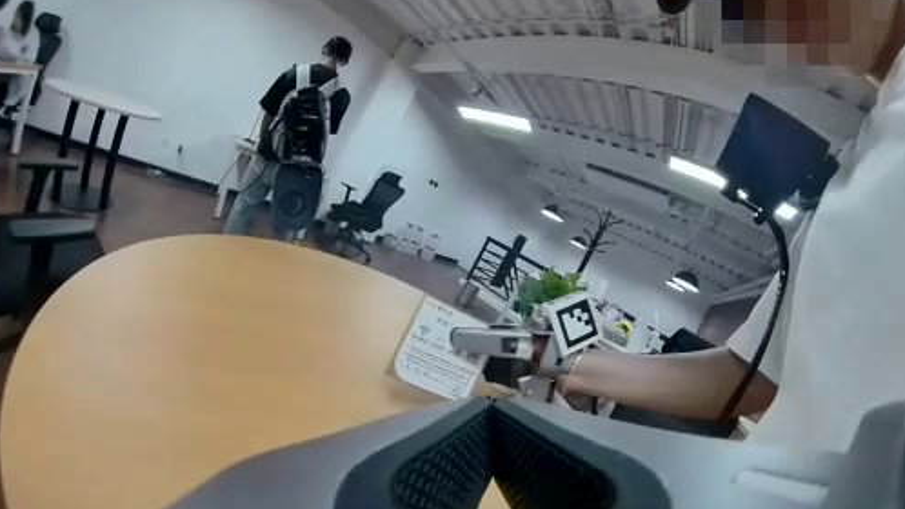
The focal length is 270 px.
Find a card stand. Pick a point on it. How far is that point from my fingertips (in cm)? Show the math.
Where the fingertips would meet: pixel (503, 388), depth ≈ 11.0 cm
Card stand: pixel (440, 353), depth ≈ 35.5 cm
Ahead = object depth - fingertip depth = 35.5 - 11.0 = 24.5 cm
Right of the fingertips ≈ -6.7 cm
Down from the fingertips ≈ 6.9 cm
Distance = √(ahead² + right² + down²) = √(24.5² + (-6.7)² + 6.9²) = 26.3 cm
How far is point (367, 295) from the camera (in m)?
0.726
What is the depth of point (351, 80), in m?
3.192
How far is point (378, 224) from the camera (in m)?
3.461
